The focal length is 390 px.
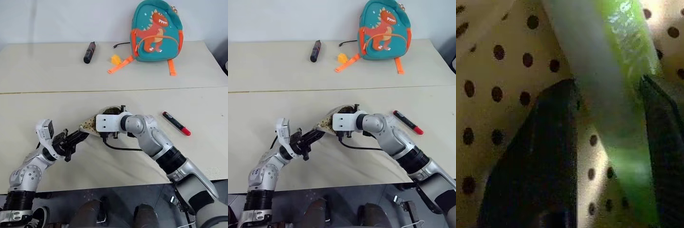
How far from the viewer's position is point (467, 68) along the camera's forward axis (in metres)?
0.09

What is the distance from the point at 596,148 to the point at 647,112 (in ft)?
0.09

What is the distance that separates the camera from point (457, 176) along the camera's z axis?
0.09 metres

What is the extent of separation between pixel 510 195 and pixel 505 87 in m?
0.04

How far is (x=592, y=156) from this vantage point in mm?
111

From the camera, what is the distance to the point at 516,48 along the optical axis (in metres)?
0.10

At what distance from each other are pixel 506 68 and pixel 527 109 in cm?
1.2

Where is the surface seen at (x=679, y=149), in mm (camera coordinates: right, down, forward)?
(20, 6, 72)

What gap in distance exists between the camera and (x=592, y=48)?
9.7cm

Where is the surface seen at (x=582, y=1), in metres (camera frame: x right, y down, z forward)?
(0.003, -0.028, 0.092)

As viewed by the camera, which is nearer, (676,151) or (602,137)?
(676,151)

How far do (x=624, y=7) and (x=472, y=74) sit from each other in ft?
0.13

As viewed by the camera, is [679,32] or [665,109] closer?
[665,109]

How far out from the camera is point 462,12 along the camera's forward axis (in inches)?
2.87

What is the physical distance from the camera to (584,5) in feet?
0.30

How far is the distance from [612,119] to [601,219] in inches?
1.15

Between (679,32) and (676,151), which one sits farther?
(679,32)

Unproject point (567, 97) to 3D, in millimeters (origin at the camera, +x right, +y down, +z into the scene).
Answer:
(-1, -4, 88)

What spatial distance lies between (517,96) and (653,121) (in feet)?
0.11

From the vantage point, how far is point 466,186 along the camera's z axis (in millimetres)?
88

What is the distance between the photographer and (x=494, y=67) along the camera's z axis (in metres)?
0.10
